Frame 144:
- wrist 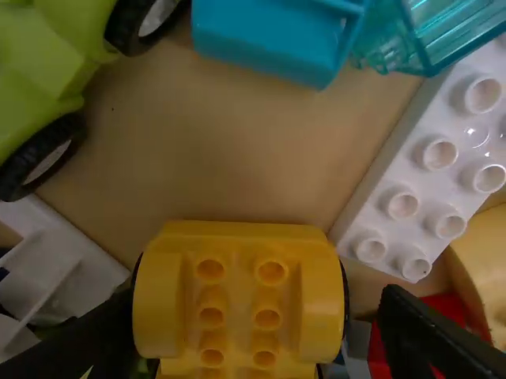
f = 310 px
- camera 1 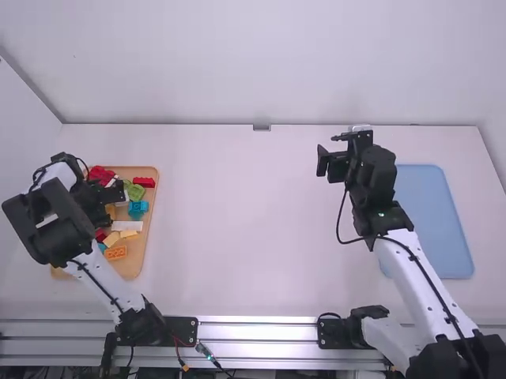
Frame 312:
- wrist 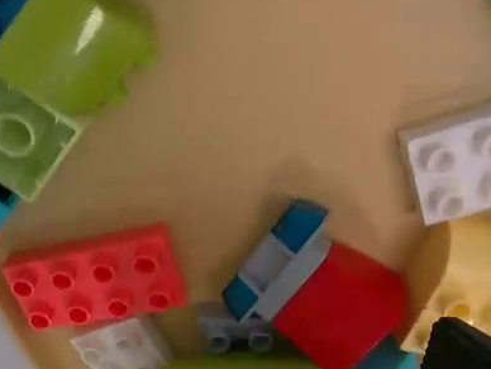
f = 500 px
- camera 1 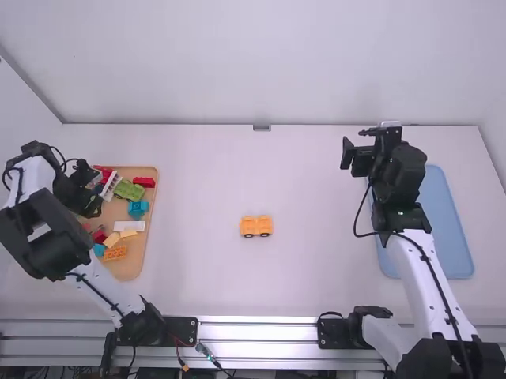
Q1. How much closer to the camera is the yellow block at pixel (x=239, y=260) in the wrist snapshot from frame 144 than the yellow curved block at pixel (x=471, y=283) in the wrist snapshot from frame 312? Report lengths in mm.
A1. 83

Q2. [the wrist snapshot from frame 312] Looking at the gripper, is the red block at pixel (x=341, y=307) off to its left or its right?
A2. right

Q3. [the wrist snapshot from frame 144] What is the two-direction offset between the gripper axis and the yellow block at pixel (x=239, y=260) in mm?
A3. 6 left and 22 up

